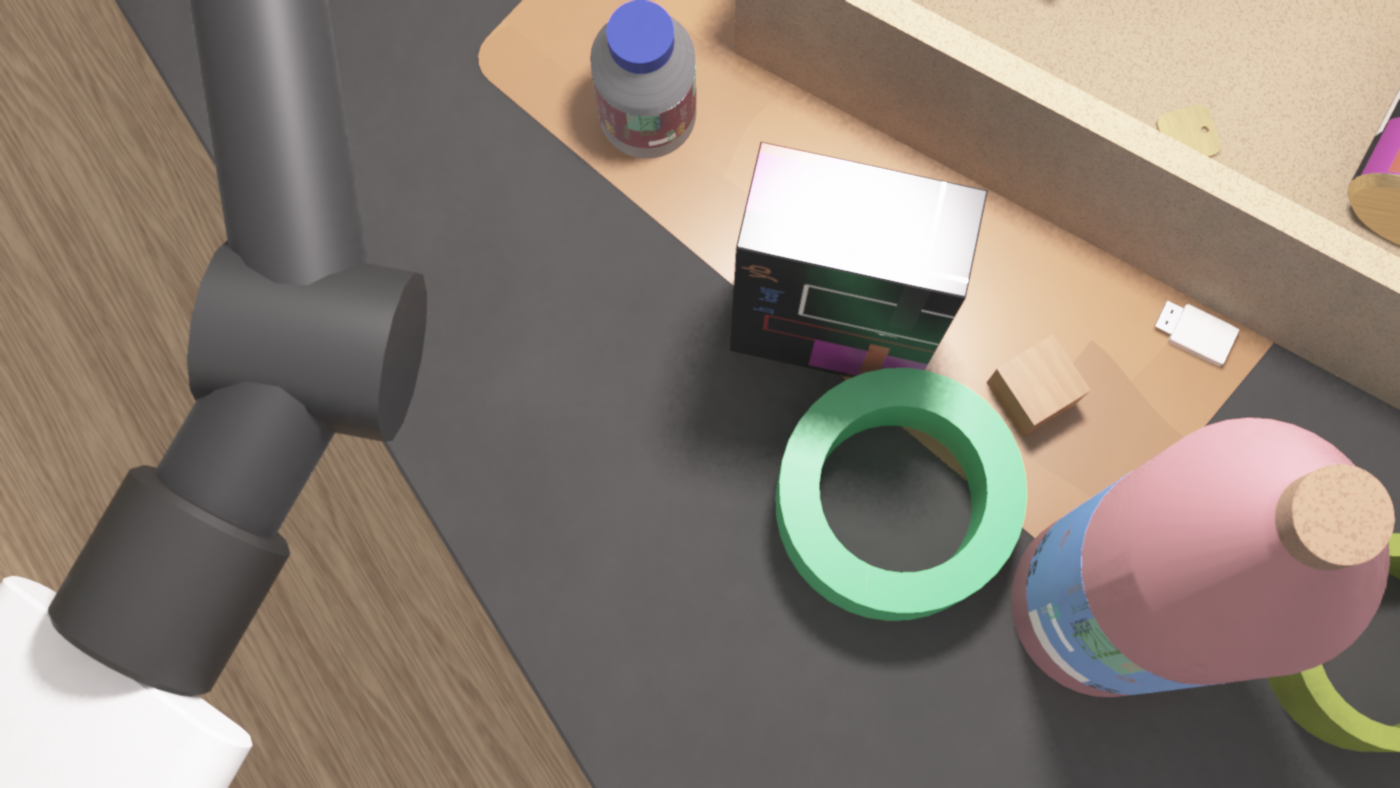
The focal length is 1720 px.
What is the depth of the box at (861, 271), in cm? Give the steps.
Actual size ≈ 9.0 cm
Edge pixels: (736, 244), (966, 294)
Apparent size = √((966 − 736)² + (294 − 244)²) = 235 px
Distance = focal length × actual size ÷ apparent size = 1720 × 9.0 ÷ 235 = 65.9 cm
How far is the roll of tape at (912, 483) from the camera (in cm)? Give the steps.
Actual size ≈ 11.5 cm
Edge pixels: (791, 560), (1005, 426)
Apparent size = √((1005 − 791)² + (560 − 426)²) = 252 px
Distance = focal length × actual size ÷ apparent size = 1720 × 11.5 ÷ 252 = 78.5 cm
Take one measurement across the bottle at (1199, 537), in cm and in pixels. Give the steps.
Actual size ≈ 8.8 cm
Edge pixels: (1186, 436), (1219, 683)
Apparent size = √((1219 − 1186)² + (683 − 436)²) = 249 px
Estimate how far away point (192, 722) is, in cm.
59.6
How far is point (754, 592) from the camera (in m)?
0.81
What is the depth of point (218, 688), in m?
1.57
